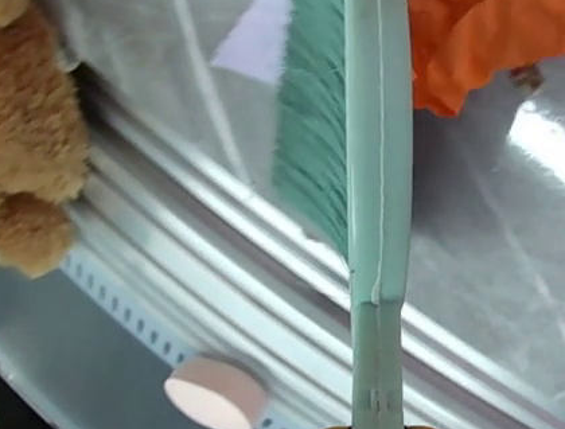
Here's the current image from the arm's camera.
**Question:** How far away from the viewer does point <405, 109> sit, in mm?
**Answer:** 84 mm

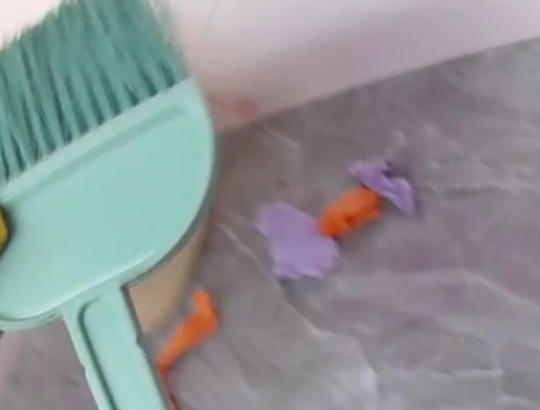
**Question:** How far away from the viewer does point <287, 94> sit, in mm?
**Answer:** 629 mm

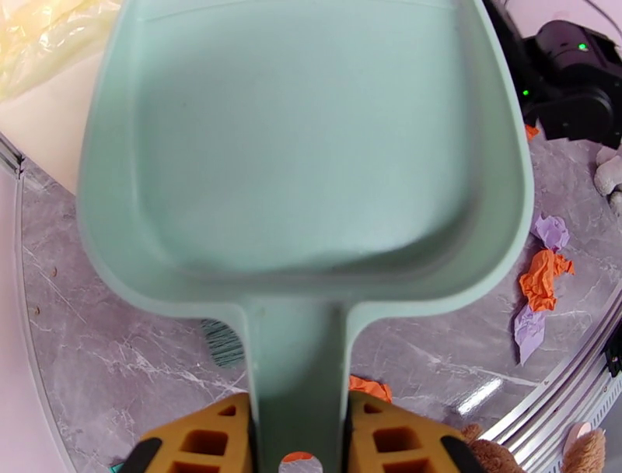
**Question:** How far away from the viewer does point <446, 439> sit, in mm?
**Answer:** 60 mm

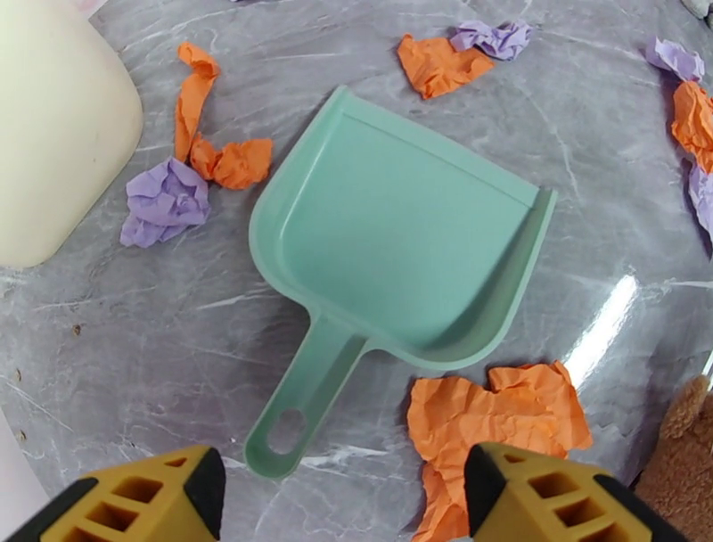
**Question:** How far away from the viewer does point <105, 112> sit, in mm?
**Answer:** 184 mm

